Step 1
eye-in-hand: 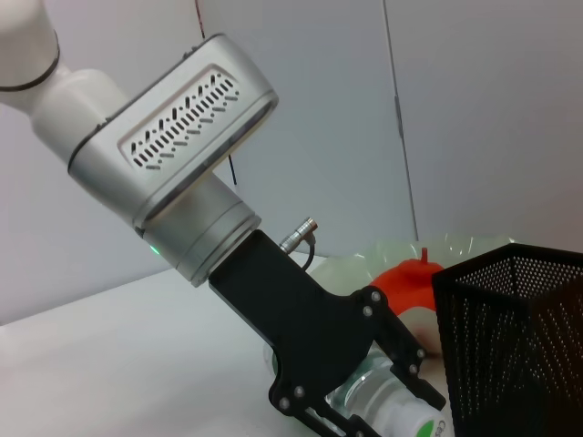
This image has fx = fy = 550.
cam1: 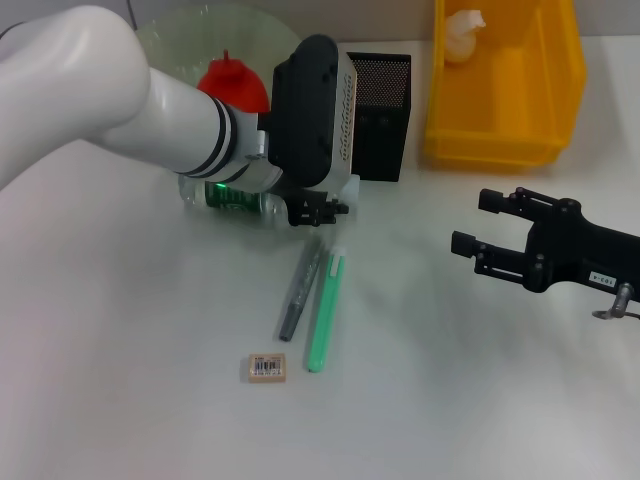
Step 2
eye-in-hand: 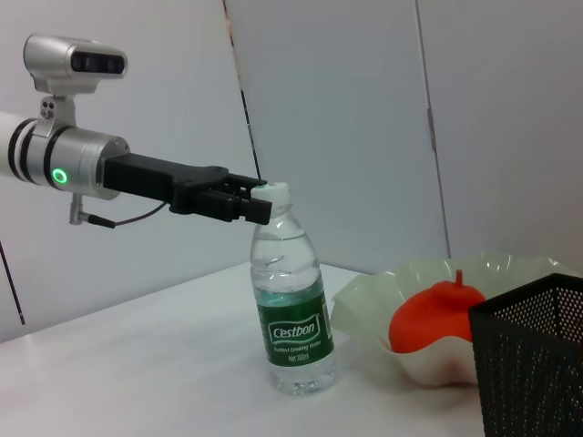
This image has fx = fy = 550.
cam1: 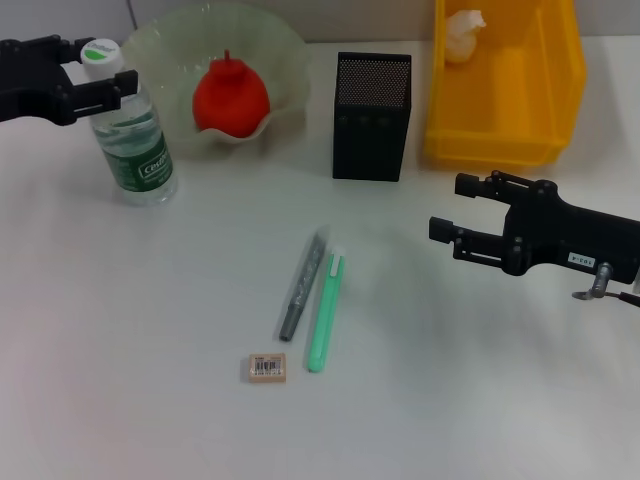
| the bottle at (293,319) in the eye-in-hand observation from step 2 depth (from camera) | 0.45 m |
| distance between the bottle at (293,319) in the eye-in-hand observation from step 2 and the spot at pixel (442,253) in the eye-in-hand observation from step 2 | 0.26 m |
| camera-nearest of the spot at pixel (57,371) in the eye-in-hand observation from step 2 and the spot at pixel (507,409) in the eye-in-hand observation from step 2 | The spot at pixel (507,409) in the eye-in-hand observation from step 2 |
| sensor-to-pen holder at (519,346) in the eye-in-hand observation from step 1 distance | 0.29 m |
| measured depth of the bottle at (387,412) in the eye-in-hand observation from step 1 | 0.29 m |
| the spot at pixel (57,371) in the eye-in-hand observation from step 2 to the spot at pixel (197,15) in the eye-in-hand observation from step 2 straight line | 0.56 m |
